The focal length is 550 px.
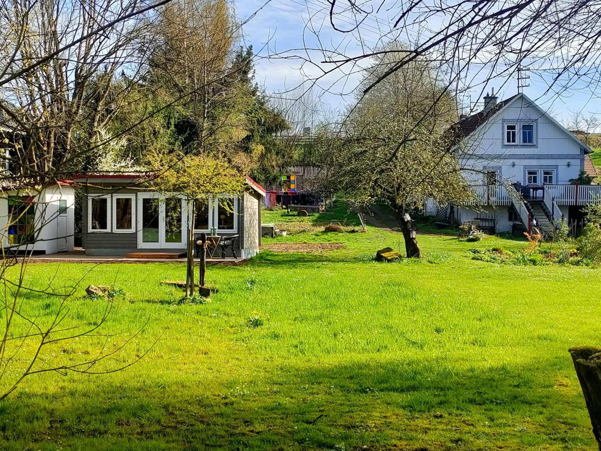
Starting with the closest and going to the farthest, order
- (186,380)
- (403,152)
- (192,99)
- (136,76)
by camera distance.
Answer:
(192,99) < (136,76) < (186,380) < (403,152)

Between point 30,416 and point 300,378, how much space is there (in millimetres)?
2760

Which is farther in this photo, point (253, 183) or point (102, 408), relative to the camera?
point (253, 183)

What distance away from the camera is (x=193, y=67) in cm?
561

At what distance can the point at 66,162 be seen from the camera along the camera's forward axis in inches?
85.8

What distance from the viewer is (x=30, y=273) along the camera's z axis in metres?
13.6

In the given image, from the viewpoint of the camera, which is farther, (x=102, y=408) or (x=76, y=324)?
(x=76, y=324)

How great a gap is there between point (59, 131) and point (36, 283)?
767cm

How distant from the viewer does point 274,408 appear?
207 inches

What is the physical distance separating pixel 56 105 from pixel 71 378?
10.7 ft

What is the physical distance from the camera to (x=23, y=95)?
19.0 ft

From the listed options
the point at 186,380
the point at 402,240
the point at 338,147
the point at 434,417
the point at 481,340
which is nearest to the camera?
the point at 434,417

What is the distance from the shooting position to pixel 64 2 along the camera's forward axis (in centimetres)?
483

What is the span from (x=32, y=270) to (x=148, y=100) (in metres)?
13.2

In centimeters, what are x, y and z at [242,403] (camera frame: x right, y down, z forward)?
(-57, 174, 541)

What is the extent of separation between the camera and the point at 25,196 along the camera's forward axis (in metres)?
13.8

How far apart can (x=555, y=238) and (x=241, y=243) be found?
12989mm

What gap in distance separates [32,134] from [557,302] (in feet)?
36.5

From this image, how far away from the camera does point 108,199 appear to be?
1995 centimetres

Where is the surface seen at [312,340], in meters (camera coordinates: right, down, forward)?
(0.17, 1.63, 7.85)

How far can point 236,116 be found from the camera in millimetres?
28750

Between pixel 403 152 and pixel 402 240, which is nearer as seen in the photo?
pixel 403 152

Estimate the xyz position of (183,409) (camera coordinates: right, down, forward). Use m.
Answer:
(-1.12, 1.75, 5.26)
